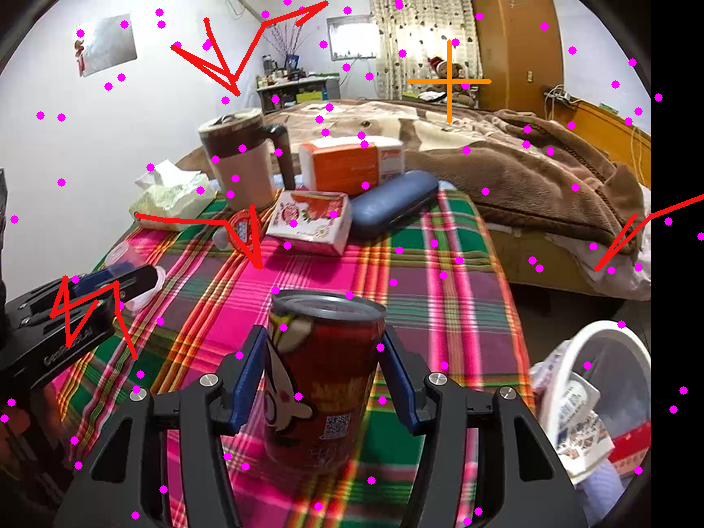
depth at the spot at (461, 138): 59 centimeters.
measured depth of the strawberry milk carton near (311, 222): 23 centimeters.
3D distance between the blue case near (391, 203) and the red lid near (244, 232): 16 centimeters.
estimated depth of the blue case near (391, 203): 26 centimeters.
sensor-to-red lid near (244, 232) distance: 25 centimeters.
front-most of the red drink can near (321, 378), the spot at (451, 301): The red drink can near (321, 378).
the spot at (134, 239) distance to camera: 34 centimeters.
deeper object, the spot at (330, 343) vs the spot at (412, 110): The spot at (412, 110).
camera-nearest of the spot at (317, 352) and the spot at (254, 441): The spot at (317, 352).
